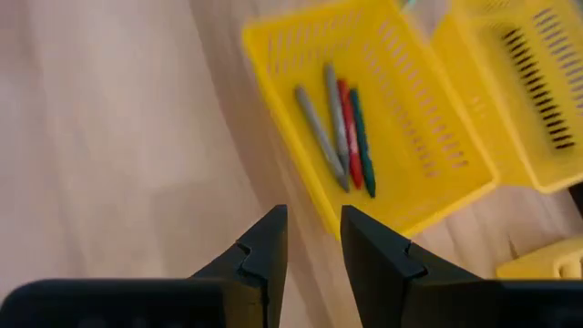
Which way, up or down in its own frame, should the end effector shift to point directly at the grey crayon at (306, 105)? up
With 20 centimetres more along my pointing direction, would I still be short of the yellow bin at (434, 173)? no
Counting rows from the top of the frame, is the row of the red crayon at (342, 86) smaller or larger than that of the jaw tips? smaller
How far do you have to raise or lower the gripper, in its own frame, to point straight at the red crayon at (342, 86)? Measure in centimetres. 3.3 up
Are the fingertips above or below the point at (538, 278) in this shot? above
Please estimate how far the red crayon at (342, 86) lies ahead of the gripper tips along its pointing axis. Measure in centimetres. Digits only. 14.4
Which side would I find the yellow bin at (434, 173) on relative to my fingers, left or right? right
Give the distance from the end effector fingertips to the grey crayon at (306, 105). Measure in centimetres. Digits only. 13.0
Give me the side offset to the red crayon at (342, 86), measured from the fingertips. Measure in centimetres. 3.0 to the right
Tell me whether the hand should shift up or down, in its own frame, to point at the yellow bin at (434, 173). down
